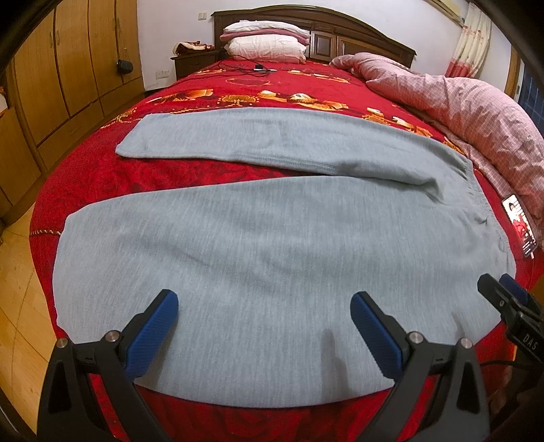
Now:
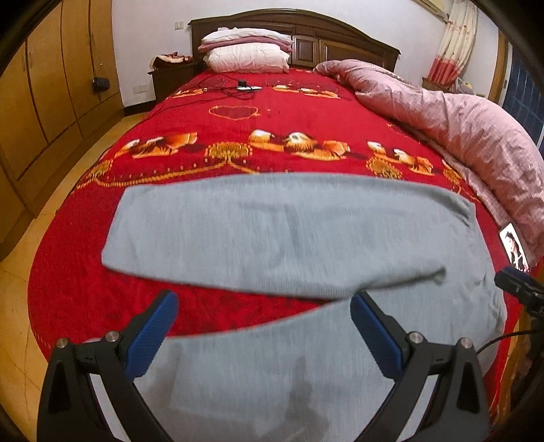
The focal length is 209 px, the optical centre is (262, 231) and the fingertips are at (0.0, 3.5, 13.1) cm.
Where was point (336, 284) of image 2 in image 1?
[317, 161]
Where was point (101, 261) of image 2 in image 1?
[114, 153]
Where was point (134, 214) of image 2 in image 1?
[151, 127]
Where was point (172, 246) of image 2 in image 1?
[178, 141]
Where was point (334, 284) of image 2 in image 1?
[316, 160]
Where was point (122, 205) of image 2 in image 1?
[142, 123]
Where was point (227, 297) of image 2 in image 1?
[217, 165]
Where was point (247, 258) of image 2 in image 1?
[240, 145]
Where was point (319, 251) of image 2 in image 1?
[305, 146]
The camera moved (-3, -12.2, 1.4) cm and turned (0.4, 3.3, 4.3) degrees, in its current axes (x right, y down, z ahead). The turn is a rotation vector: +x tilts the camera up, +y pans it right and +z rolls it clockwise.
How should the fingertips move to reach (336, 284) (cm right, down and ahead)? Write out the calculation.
Same point in image 1: (317, 161)
Lens distortion: too large to triangulate
Estimated depth ~ 18.2 cm
Right of the camera ~ 6.9 cm
Down from the camera ~ 5.0 cm
Offset = (right, down, depth) - fingertips = (6.9, 5.0, 18.2) - (0.0, 3.5, 13.1) = (6.9, 1.5, 5.1) cm
Is that point where the fingertips would close? no
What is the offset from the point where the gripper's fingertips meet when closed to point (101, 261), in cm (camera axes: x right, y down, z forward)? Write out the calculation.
Same point in image 1: (114, 153)
Lens distortion: too large to triangulate
Estimated depth ~ 19.6 cm
Right of the camera ~ -19.7 cm
Down from the camera ~ 3.7 cm
Offset = (right, down, depth) - fingertips = (-19.7, 3.7, 19.6) - (0.0, 3.5, 13.1) = (-19.7, 0.2, 6.5) cm
Is that point where the fingertips would close? no
